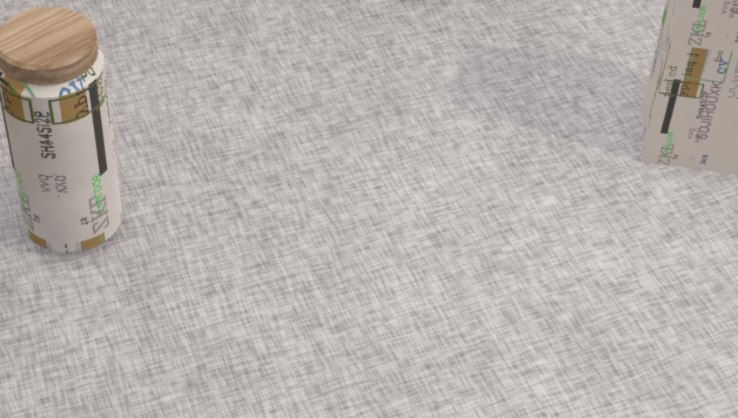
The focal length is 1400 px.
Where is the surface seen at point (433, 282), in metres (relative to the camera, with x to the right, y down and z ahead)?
(0.041, 0.046, 0.877)

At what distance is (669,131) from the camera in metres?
0.94

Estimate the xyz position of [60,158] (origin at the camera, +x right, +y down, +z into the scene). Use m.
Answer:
(-0.180, -0.029, 0.819)

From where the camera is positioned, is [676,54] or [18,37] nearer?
[18,37]

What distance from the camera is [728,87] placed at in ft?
2.98

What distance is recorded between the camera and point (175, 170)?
94.0 centimetres

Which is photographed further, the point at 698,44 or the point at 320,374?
the point at 698,44

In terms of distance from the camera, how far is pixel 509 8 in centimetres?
108.4

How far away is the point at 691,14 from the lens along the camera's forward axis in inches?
34.42

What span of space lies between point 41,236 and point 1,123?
133 millimetres

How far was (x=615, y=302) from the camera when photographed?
872 millimetres

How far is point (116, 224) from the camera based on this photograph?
88.7 centimetres

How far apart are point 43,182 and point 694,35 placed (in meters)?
0.41

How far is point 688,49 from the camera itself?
2.929 feet

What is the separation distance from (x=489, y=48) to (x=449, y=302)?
10.13 inches

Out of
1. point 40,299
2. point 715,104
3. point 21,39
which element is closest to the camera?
point 21,39

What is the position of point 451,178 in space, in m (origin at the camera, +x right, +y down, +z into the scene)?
(0.055, -0.020, 0.945)

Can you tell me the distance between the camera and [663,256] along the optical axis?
902 mm

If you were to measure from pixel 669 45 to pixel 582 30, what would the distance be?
177 millimetres

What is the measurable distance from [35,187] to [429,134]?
0.922ft

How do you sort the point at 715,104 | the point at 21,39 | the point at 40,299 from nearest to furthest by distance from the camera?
the point at 21,39 → the point at 40,299 → the point at 715,104

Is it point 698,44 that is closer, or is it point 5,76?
point 5,76

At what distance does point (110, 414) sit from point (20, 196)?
0.15 meters
